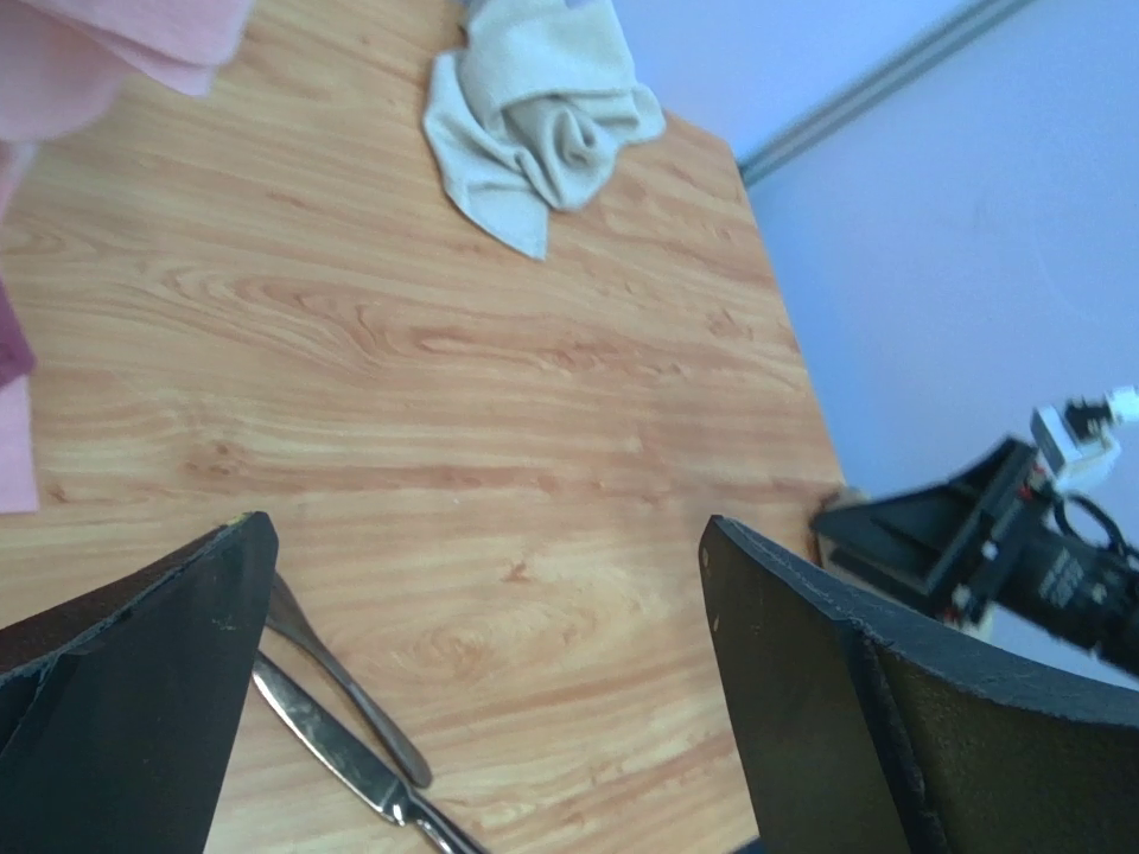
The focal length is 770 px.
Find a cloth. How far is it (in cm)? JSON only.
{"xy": [540, 102], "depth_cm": 60.2}
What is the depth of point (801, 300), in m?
0.94
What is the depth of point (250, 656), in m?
0.14
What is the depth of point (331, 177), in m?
0.49
